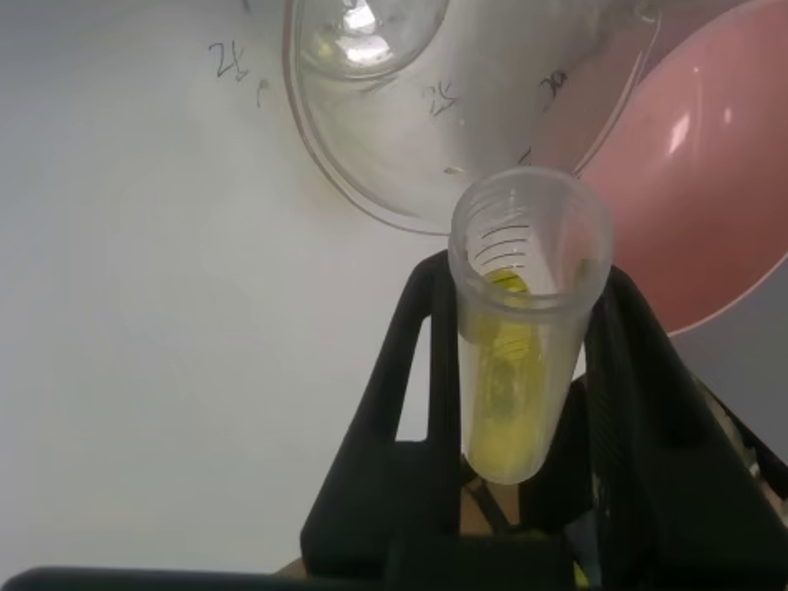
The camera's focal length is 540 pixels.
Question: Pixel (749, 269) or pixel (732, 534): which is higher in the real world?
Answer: pixel (732, 534)

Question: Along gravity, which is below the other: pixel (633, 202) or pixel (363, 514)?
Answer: pixel (633, 202)

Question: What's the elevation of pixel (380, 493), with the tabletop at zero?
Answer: about 16.8 cm

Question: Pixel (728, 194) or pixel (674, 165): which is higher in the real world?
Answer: pixel (728, 194)

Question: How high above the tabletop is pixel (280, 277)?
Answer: about 0.0 cm

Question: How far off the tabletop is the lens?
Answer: about 20.8 cm

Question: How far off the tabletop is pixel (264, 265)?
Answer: about 0.0 cm

